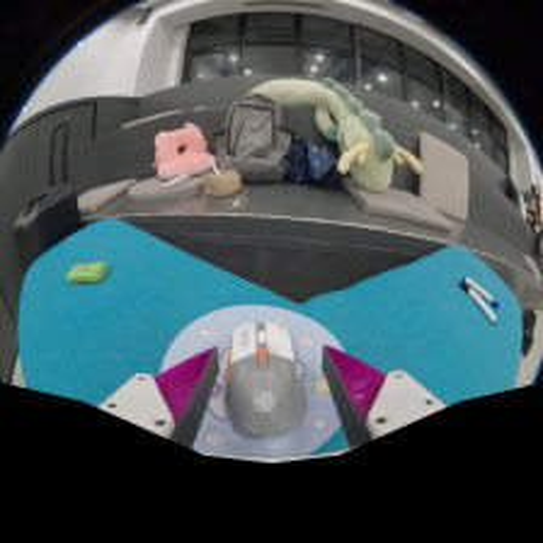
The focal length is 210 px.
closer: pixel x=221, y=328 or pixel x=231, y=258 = pixel x=221, y=328
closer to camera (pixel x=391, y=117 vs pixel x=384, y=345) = pixel x=384, y=345
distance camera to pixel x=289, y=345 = 0.199 m
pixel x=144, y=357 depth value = 0.197 m
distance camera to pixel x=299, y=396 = 0.158 m
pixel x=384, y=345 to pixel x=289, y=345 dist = 0.129 m
